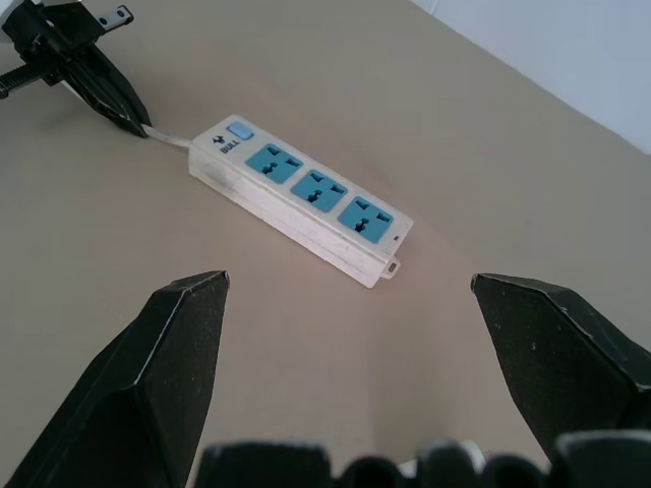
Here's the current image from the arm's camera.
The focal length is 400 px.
* **depth to pixel (x=153, y=345):** 2.5 inches.
* **camera-to-pixel (x=203, y=350) distance:** 3.3 inches.
* **farther from camera (pixel (x=18, y=50) vs pixel (x=498, y=168)):** Pixel (x=498, y=168).
* **nearer item, pixel (x=127, y=220) vs pixel (x=521, y=237):** Pixel (x=127, y=220).
* **pixel (x=332, y=231) z-depth:** 11.9 inches.
* **pixel (x=18, y=50) → pixel (x=332, y=231) length:** 10.7 inches.
